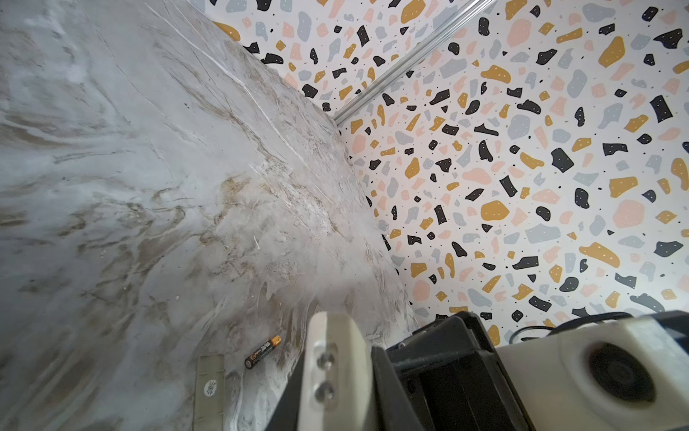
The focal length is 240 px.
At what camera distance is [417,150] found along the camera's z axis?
75.6cm

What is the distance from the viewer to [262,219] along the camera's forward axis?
329mm

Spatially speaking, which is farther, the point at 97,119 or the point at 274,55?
the point at 274,55

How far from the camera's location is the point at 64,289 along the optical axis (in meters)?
0.154

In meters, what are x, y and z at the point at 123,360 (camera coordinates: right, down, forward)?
(-0.146, 0.084, 0.163)

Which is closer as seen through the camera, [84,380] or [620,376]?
[620,376]

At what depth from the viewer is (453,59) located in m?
0.704

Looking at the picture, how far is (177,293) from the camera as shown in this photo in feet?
0.678

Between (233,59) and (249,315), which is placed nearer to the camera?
(249,315)

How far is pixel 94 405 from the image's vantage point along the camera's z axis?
0.145 metres

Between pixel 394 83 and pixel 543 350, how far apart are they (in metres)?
0.822

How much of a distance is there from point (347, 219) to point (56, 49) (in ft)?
1.524

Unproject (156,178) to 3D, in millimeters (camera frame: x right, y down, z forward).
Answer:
(-175, -43, 232)

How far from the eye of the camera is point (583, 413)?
110 mm

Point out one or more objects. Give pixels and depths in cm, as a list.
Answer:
- round white sticker (210, 388): 19.7 cm

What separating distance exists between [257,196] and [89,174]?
0.559ft

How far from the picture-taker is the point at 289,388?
0.216 ft

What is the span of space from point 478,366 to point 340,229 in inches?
15.21
